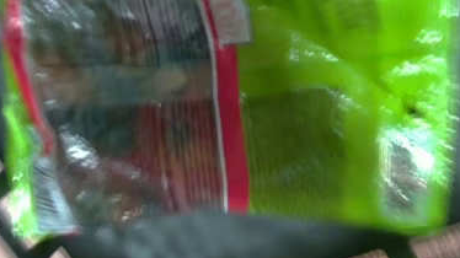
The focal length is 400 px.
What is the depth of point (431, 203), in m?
0.162
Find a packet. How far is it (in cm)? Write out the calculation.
Pixel: (230, 68)
Endpoints: (6, 78), (455, 78)
Apparent size = 455 - 6 = 449 px
Physical size ~ 16.6 cm
Distance = focal length * physical size / apparent size = 400 * 16.6 / 449 = 14.8 cm
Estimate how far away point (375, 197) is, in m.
0.163
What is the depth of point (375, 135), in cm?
15.5
